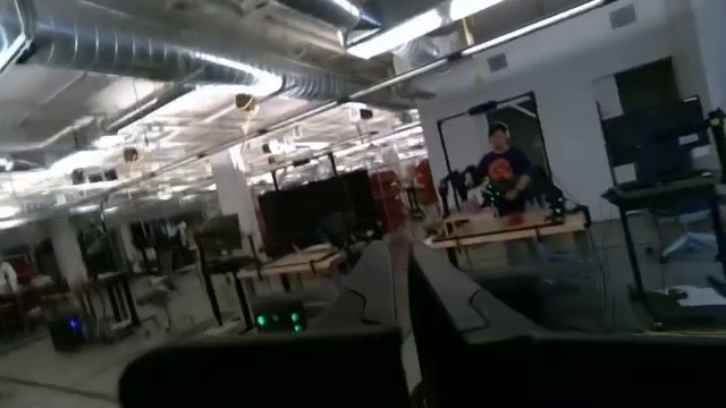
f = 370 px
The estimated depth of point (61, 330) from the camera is 4.69 metres.
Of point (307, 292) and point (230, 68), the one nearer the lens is point (230, 68).
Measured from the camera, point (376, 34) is 3.32 metres away.
